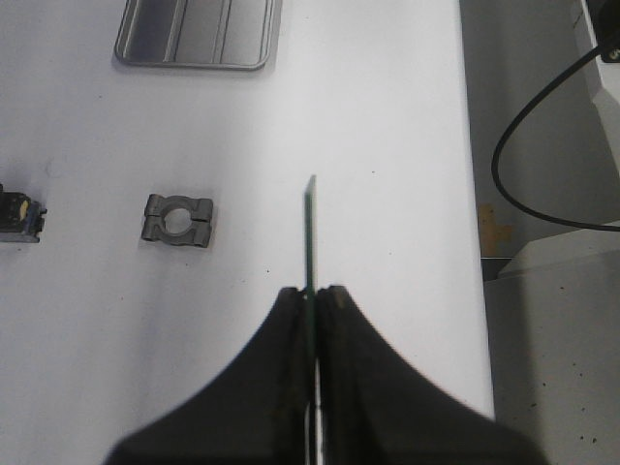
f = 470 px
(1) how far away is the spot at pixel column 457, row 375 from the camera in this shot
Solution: 13.4 inches
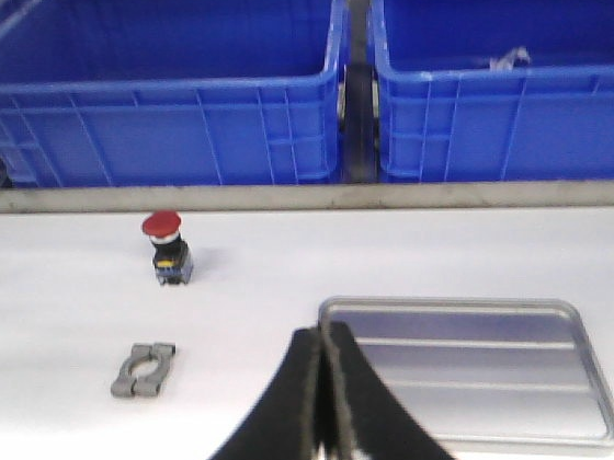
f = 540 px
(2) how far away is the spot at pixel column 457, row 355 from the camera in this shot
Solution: 18.5 inches
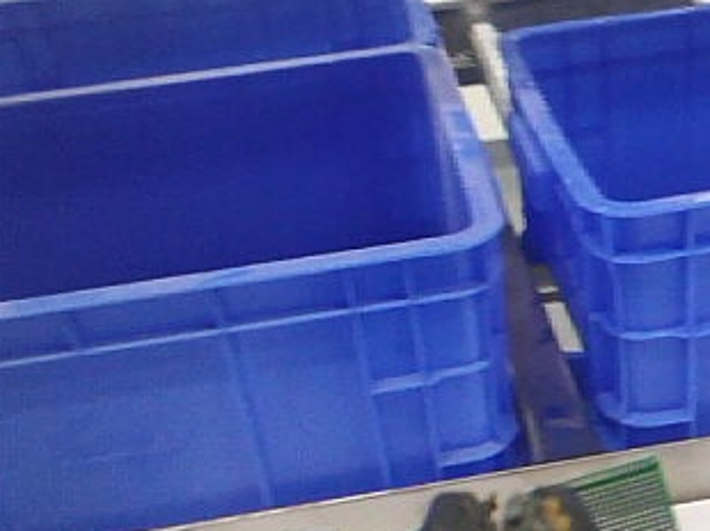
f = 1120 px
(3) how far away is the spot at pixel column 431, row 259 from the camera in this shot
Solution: 21.4 inches
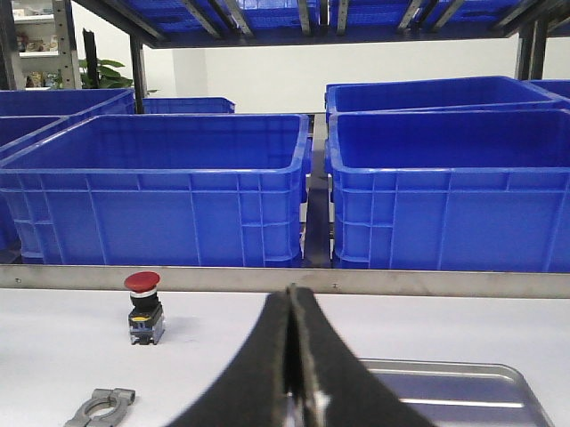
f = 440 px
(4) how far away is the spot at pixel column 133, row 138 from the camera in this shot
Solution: 34.4 inches
